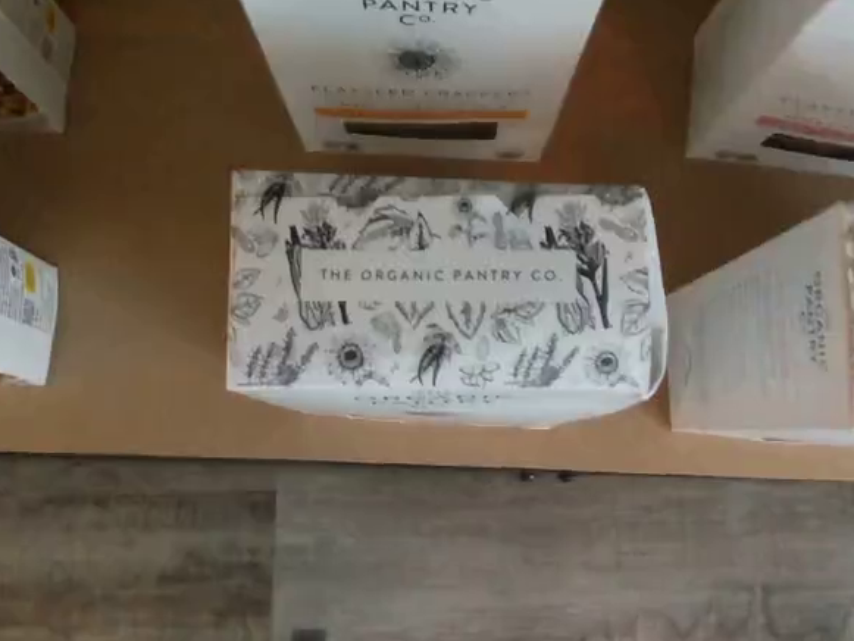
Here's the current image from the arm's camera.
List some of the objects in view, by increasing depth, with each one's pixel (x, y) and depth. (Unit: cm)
- white patterned cracker box: [372, 297], 24.7 cm
- white food box: [760, 346], 31.2 cm

